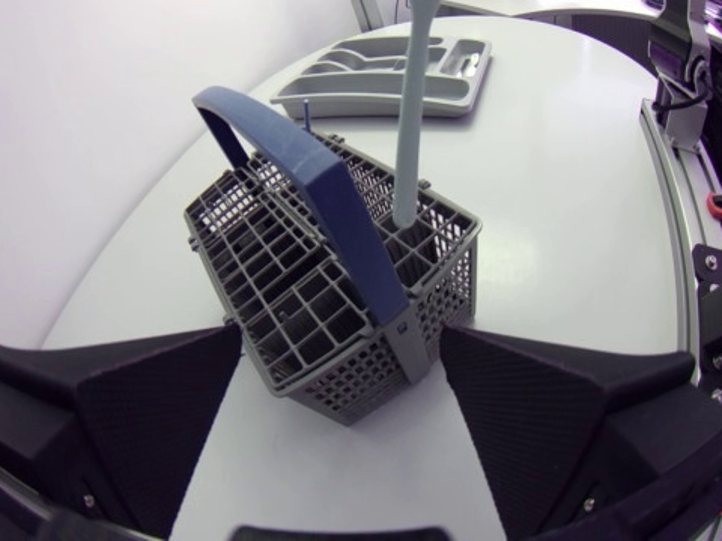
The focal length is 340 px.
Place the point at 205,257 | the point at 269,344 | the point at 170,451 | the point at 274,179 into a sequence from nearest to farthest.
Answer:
the point at 170,451, the point at 269,344, the point at 205,257, the point at 274,179

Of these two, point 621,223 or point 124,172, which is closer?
point 621,223

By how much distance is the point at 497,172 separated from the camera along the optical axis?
36.8 centimetres

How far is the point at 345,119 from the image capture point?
1.741 feet

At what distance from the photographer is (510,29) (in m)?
0.62

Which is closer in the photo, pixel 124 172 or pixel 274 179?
pixel 274 179

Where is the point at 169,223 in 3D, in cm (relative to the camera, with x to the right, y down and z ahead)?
(-32.7, -7.7, 51.3)

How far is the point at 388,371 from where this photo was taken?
225mm

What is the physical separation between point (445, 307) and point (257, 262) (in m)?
0.13

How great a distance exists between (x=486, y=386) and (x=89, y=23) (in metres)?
0.81

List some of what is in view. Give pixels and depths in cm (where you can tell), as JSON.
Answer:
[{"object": "basket", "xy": [309, 293], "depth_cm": 19.8}, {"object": "green utensil", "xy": [409, 122]}]

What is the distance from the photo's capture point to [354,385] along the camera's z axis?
0.21m

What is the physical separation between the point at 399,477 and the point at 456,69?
61.6 cm

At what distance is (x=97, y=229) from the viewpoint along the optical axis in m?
0.54

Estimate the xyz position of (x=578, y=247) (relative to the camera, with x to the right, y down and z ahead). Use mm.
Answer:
(212, -19, 284)

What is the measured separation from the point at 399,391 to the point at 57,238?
2.164 feet

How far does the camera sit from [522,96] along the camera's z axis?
0.44 metres

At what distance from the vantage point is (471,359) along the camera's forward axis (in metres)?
0.08
